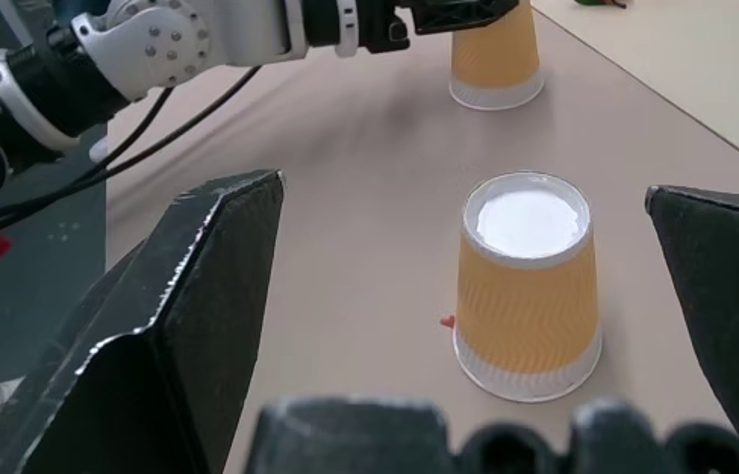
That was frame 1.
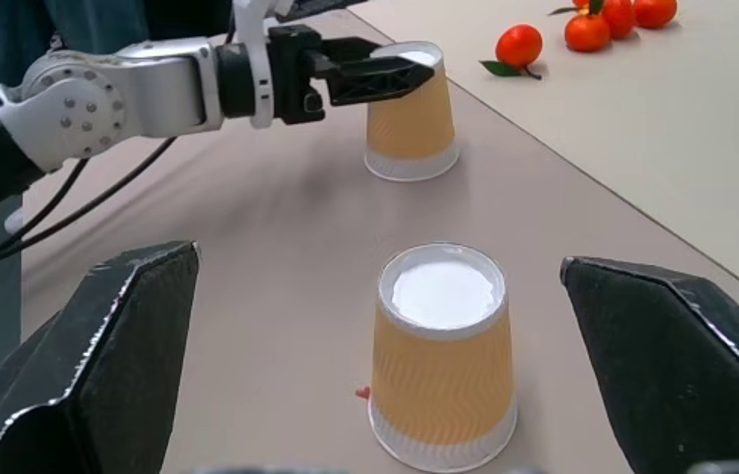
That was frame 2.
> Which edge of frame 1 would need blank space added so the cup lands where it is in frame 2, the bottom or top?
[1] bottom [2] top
[2]
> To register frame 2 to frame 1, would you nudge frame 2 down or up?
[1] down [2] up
[2]
